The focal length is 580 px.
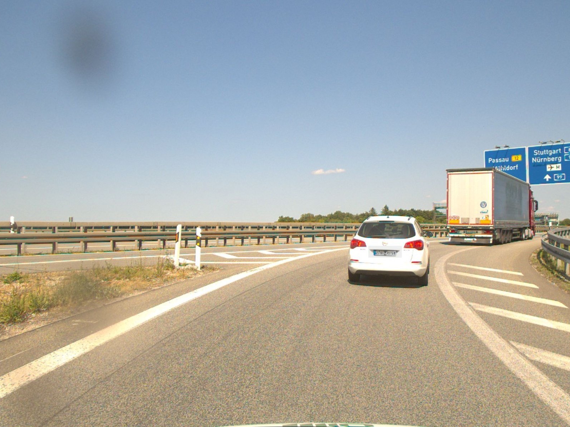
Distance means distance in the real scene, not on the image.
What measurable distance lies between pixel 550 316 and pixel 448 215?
2287 cm

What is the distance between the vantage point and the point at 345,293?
1104 centimetres

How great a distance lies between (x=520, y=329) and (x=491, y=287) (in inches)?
187

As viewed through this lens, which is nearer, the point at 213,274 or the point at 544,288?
the point at 544,288

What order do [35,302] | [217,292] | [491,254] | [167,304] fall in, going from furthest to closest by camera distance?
[491,254]
[217,292]
[167,304]
[35,302]

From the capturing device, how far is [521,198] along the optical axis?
38910 millimetres

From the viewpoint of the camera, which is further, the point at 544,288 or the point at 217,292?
the point at 544,288

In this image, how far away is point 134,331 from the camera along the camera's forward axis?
7154 mm

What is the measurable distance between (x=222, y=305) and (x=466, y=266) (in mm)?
10578

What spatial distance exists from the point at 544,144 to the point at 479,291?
5540cm

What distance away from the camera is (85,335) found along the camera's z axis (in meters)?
6.92

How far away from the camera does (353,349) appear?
6.56 m

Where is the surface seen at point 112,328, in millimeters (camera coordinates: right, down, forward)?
(-2170, 1385, 7294)

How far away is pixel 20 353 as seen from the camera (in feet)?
19.3

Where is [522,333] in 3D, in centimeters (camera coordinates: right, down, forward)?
(320, 154, 768)

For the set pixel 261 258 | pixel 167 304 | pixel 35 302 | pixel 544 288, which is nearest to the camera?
pixel 35 302

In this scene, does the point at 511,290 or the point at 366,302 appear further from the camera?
the point at 511,290

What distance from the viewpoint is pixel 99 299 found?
32.1 feet

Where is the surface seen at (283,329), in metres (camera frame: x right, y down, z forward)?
(-0.02, 1.46, 7.59)

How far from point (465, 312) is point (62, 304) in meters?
6.43

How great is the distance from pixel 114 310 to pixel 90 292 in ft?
5.06

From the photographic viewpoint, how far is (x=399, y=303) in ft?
32.9

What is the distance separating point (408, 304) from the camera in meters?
9.88
